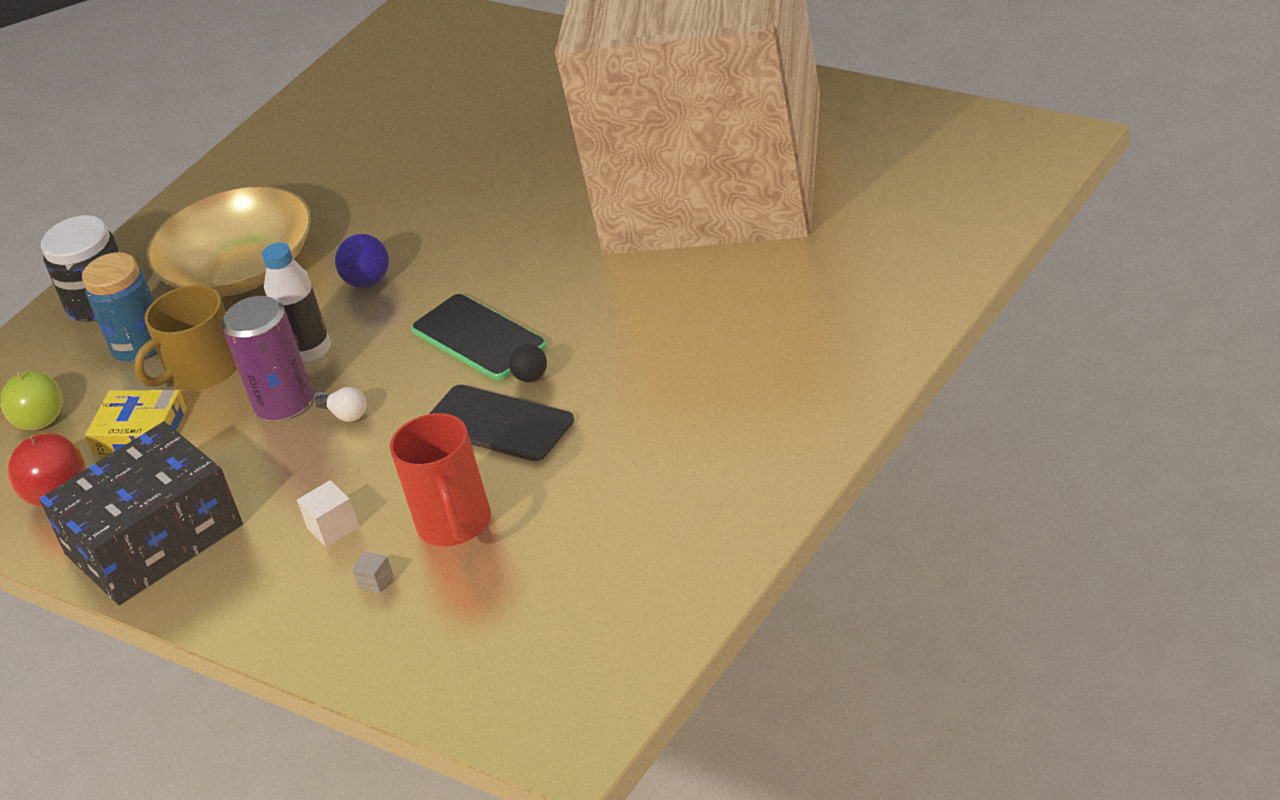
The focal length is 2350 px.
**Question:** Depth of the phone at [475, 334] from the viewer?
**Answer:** ~2.50 metres.

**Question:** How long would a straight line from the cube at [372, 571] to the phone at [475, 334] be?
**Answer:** ~0.37 metres.

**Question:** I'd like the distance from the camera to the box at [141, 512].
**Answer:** ~2.26 metres.

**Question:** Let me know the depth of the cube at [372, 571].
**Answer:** ~2.22 metres.

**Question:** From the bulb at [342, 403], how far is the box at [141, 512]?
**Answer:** ~0.25 metres.

